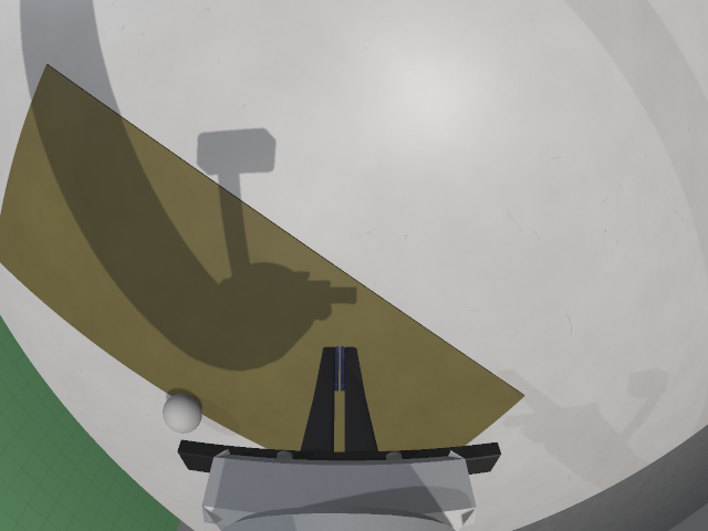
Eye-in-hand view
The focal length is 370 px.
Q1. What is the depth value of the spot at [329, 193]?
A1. Maybe 26.1 cm.

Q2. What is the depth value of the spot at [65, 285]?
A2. Maybe 28.3 cm.

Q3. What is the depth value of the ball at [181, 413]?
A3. Maybe 30.0 cm.

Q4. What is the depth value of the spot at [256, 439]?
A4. Maybe 35.6 cm.

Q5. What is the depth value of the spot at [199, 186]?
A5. Maybe 25.4 cm.

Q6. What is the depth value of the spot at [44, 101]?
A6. Maybe 21.6 cm.

